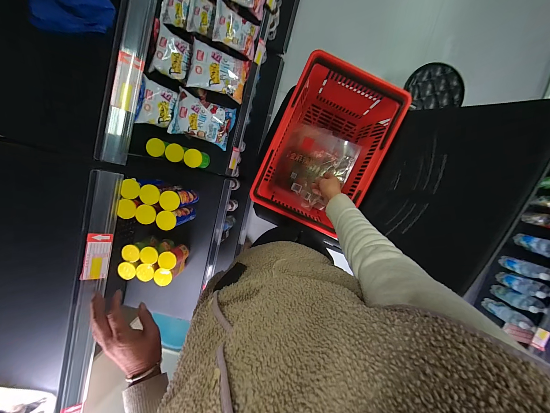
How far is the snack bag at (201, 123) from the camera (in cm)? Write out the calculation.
Edge pixels: (174, 108), (232, 127)
Real span across the view: about 24.5 cm
Apparent span = sqrt((232 - 174)^2 + (127 - 108)^2) = 61 px
Focal length: about 230 px
Depth = focal length * real span / apparent span = 230 * 24.5 / 61 = 92.4 cm
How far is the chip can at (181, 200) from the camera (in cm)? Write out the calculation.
Edge pixels: (158, 200), (198, 199)
Real span across the view: about 15.3 cm
Apparent span = sqrt((198 - 158)^2 + (200 - 199)^2) = 40 px
Depth = focal length * real span / apparent span = 230 * 15.3 / 40 = 88.0 cm
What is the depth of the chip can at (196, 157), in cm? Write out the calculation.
Edge pixels: (183, 158), (209, 158)
Real span across the view: about 10.8 cm
Apparent span = 209 - 183 = 26 px
Depth = focal length * real span / apparent span = 230 * 10.8 / 26 = 95.5 cm
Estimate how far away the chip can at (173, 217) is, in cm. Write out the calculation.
Edge pixels: (155, 222), (196, 215)
Real span across the view: about 16.1 cm
Apparent span = sqrt((196 - 155)^2 + (222 - 215)^2) = 42 px
Depth = focal length * real span / apparent span = 230 * 16.1 / 42 = 88.2 cm
